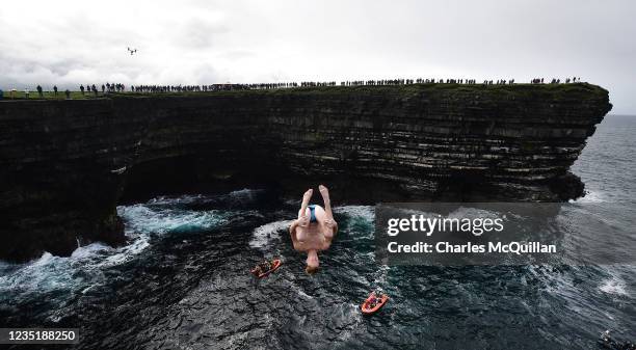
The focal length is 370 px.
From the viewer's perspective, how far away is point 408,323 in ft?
110

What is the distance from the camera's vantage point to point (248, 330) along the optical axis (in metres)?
32.6

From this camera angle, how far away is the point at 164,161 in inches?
2447

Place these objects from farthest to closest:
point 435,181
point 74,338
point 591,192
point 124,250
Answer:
point 591,192 > point 435,181 > point 124,250 > point 74,338

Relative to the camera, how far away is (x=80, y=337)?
31.8 metres

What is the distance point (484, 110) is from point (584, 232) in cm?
2275

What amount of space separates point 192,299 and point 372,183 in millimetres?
35583

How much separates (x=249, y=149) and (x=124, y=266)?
3110cm

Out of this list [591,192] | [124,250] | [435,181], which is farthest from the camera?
[591,192]

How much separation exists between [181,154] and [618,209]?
76.3m

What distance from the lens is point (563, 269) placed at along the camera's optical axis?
4291 cm

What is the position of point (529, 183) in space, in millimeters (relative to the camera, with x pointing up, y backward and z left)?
(-1215, -54031, -30910)

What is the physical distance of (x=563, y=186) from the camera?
204ft

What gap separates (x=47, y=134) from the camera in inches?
1777

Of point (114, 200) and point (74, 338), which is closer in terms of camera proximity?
point (74, 338)

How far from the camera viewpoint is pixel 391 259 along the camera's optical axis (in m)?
45.3

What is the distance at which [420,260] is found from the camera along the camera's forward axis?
1785 inches

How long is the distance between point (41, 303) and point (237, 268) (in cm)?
1897

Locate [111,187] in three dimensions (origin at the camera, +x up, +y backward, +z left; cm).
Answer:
(-173, -5119, 2856)

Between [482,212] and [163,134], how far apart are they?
52.2 m

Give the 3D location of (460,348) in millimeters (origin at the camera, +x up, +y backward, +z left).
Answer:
(-14245, -30344, -11729)

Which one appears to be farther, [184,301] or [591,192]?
[591,192]

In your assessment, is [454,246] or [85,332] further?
[454,246]
